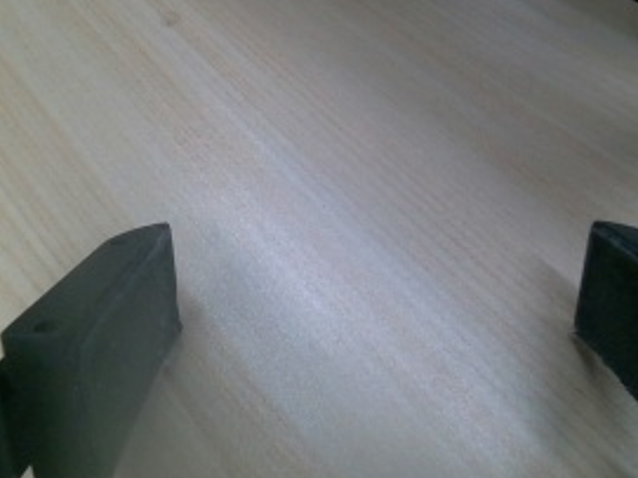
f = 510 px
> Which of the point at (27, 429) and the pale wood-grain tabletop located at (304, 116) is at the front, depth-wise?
the point at (27, 429)
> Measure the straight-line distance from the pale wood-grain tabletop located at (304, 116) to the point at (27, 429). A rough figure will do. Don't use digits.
nine centimetres
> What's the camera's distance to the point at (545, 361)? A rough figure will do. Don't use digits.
ten centimetres
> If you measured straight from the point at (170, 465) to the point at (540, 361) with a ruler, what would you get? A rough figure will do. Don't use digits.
seven centimetres
